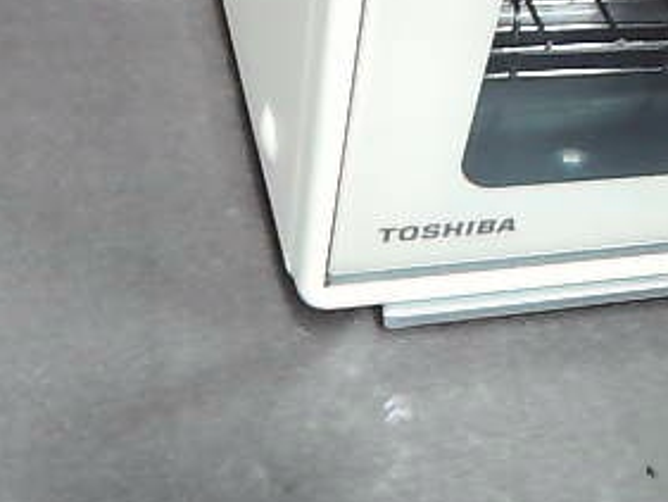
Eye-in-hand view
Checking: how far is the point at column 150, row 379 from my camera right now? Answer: 32.7 centimetres
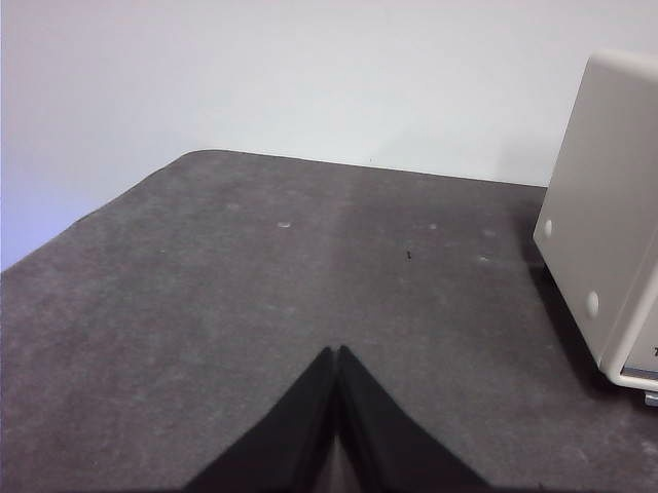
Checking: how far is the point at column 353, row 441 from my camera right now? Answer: 9.8 centimetres
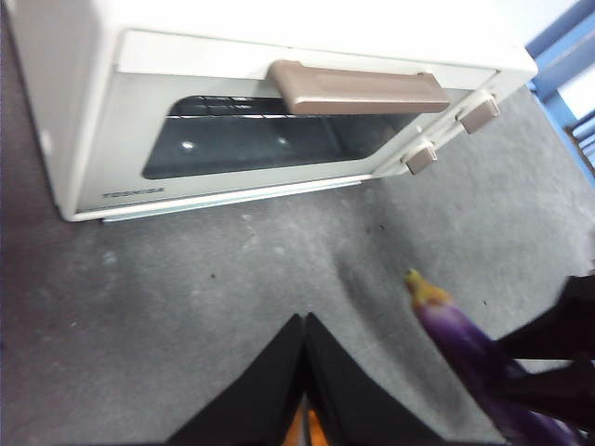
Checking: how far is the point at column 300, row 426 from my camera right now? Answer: 33.3 centimetres
